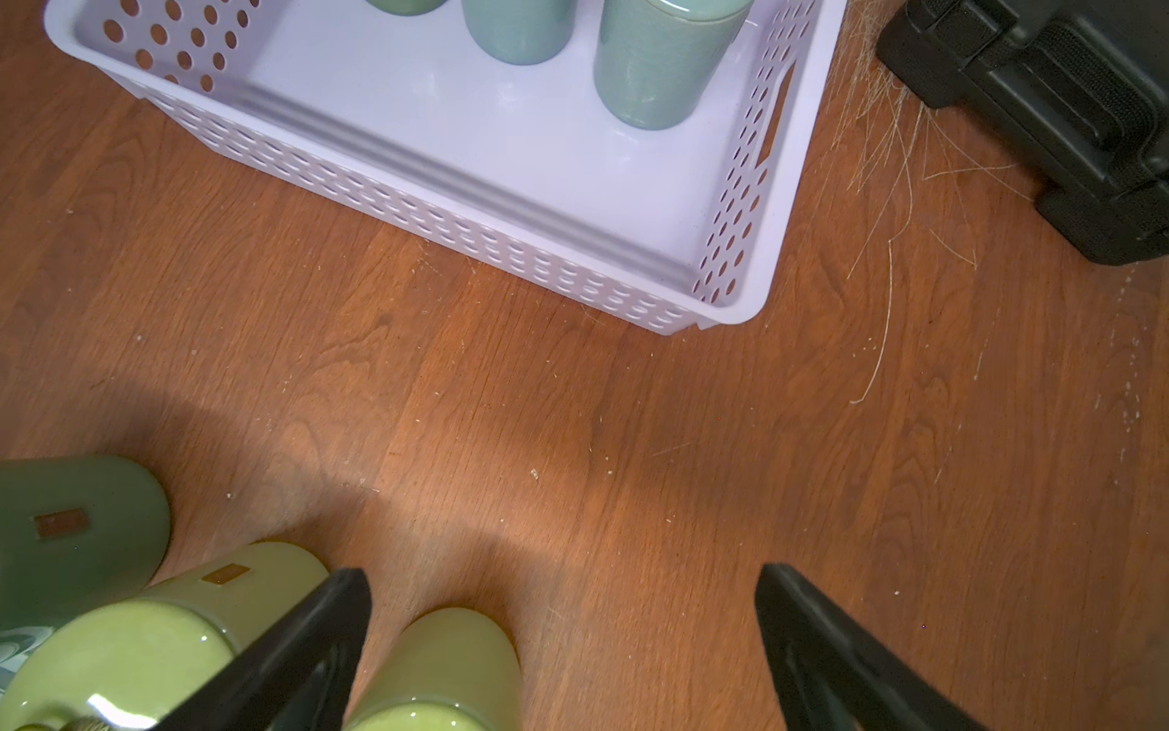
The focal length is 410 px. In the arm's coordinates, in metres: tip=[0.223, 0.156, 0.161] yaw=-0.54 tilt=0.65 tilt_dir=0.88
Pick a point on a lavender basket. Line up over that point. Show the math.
Lavender basket: at (537, 209)
Where the gripper would land: (541, 498)
Gap right in the picture ≈ -0.006 m
Gap up in the picture ≈ 0.168 m
Picture right, in the arm's axes = (cos(yaw), sin(yaw)) = (cos(-0.54), sin(-0.54)) = (0.858, -0.514)
Picture up, in the arm's axes = (-sin(yaw), cos(yaw)) = (0.514, 0.858)
Move = gap right * picture right + gap up * picture up = -0.006 * (0.858, -0.514) + 0.168 * (0.514, 0.858) = (0.081, 0.147) m
Goal = tip + move = (0.223, 0.156) + (0.081, 0.147) = (0.304, 0.303) m
Distance to move = sqrt(0.081^2 + 0.147^2) = 0.168 m
Lined up before the move (within 0.02 m)? 0.168 >= 0.02, so no
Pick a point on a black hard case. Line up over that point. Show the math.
Black hard case: at (1044, 114)
Where the gripper would land: (541, 498)
Gap right in the picture ≈ 0.310 m
Gap up in the picture ≈ 0.221 m
Picture right, in the arm's axes = (cos(yaw), sin(yaw)) = (cos(-0.54), sin(-0.54)) = (0.858, -0.514)
Picture up, in the arm's axes = (-sin(yaw), cos(yaw)) = (0.514, 0.858)
Move = gap right * picture right + gap up * picture up = 0.310 * (0.858, -0.514) + 0.221 * (0.514, 0.858) = (0.380, 0.030) m
Goal = tip + move = (0.223, 0.156) + (0.380, 0.030) = (0.603, 0.186) m
Distance to move = sqrt(0.380^2 + 0.030^2) = 0.381 m
Lined up before the move (within 0.02 m)? 0.381 >= 0.02, so no
